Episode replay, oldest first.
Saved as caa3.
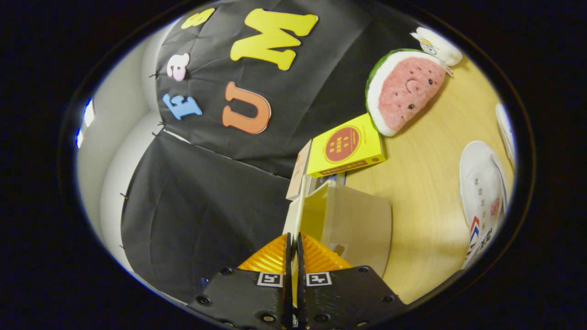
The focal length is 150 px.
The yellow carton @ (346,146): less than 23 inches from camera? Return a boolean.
True

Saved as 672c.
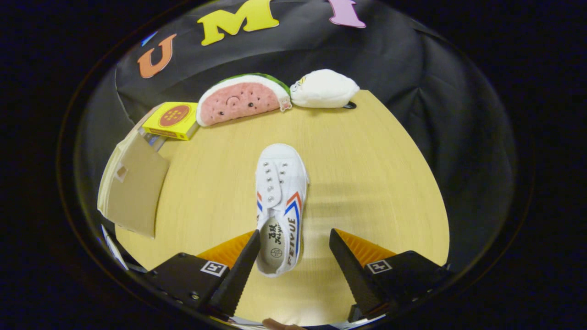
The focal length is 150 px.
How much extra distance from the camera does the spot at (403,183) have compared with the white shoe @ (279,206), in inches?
2.1 inches

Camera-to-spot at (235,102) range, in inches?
13.3 inches

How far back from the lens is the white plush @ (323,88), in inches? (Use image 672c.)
12.5 inches

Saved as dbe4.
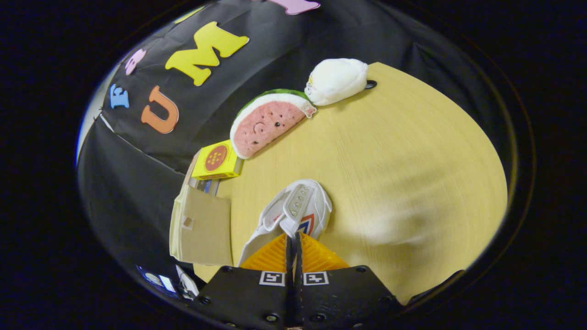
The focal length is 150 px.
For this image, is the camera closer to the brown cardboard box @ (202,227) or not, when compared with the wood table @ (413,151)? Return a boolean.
False

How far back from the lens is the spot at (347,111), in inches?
13.4 inches

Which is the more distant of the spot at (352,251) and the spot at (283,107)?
The spot at (283,107)

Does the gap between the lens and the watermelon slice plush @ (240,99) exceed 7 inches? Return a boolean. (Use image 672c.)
True

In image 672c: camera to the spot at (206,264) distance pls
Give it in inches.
2.4 inches

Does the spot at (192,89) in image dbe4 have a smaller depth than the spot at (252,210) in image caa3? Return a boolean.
True

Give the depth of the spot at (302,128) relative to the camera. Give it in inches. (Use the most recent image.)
16.2 inches

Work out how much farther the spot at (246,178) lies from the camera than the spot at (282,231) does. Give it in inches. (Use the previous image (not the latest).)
4.4 inches

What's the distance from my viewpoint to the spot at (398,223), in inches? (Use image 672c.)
7.0 inches

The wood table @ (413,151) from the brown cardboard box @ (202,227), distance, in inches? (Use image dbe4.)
19.5 inches

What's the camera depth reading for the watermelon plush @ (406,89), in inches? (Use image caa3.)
7.9 inches

